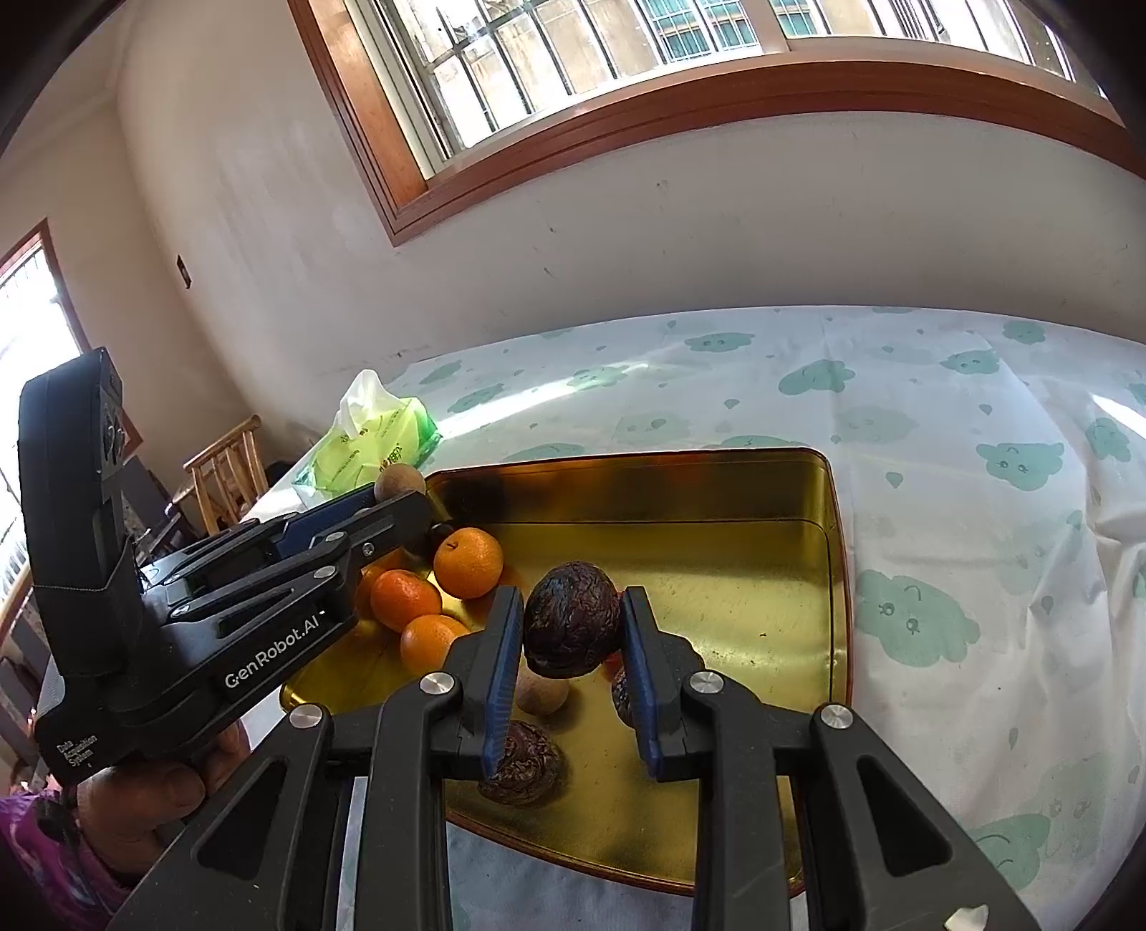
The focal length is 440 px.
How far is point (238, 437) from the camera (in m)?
0.988
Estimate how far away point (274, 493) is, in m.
0.511
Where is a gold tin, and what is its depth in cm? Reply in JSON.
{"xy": [730, 538], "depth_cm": 21.6}
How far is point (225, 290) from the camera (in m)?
1.323
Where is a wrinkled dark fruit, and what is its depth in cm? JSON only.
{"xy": [574, 606], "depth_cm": 10.6}
